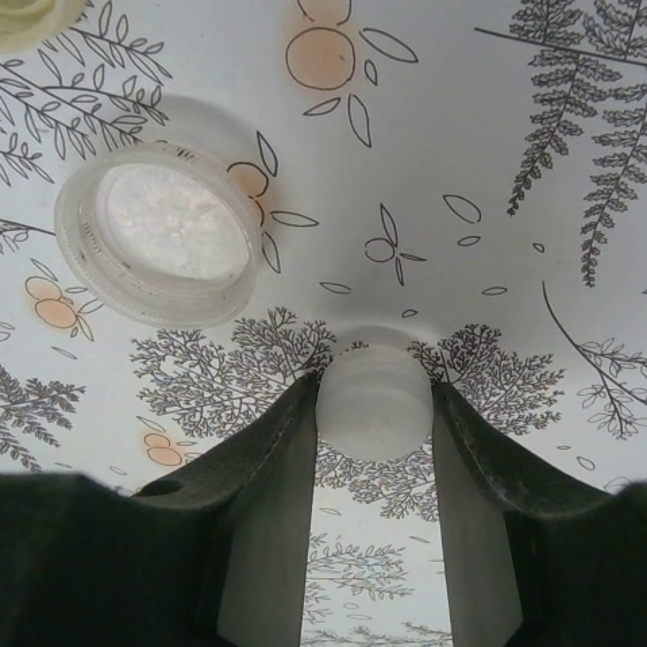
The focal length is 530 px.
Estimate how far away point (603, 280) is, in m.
0.125
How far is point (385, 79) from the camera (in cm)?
9.9
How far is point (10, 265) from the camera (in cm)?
12.8
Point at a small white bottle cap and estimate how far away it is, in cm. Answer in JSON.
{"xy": [372, 392], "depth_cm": 13.5}
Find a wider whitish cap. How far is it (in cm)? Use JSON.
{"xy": [165, 237], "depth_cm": 12.1}
